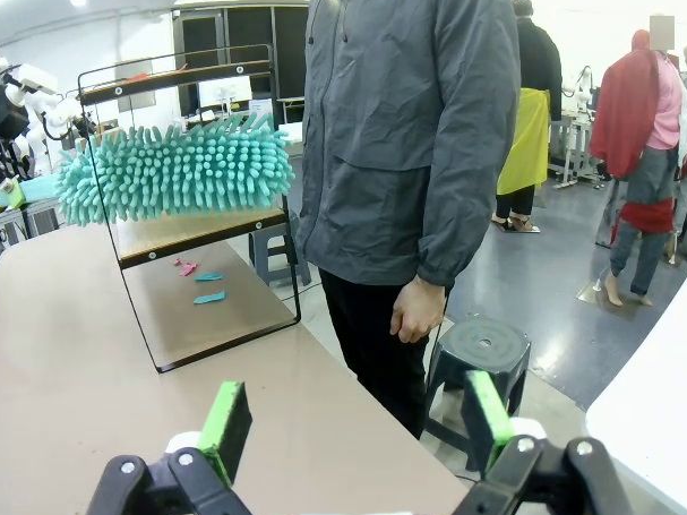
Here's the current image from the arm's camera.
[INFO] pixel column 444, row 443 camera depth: 128cm
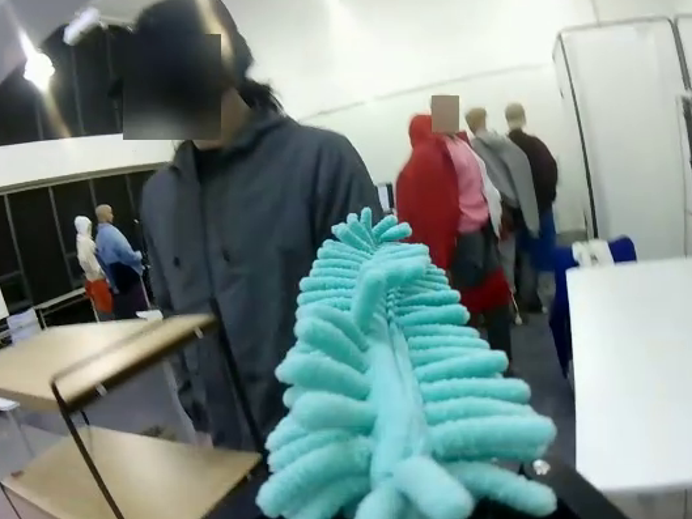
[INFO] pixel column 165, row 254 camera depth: 81cm
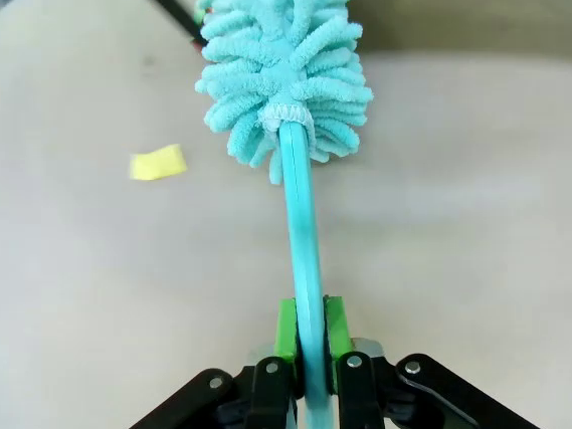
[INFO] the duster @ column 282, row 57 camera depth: 13cm
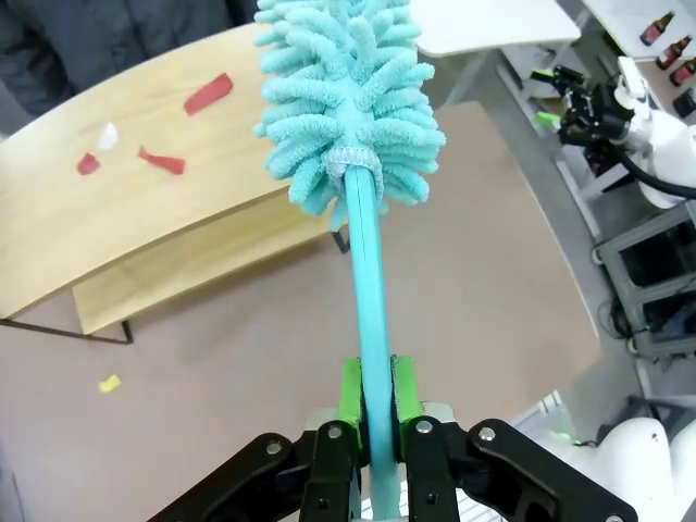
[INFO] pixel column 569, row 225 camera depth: 185cm
